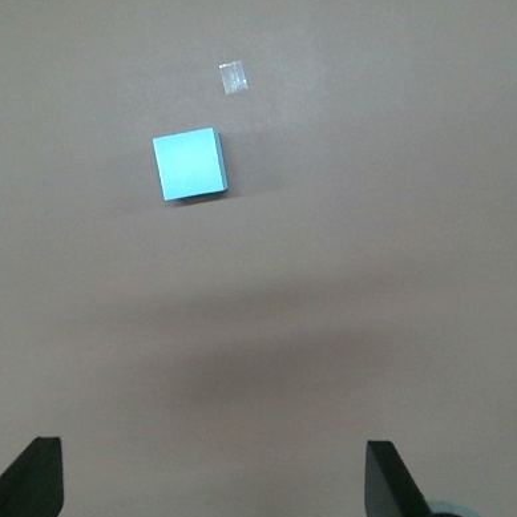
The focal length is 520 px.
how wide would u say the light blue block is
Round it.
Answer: 7 cm
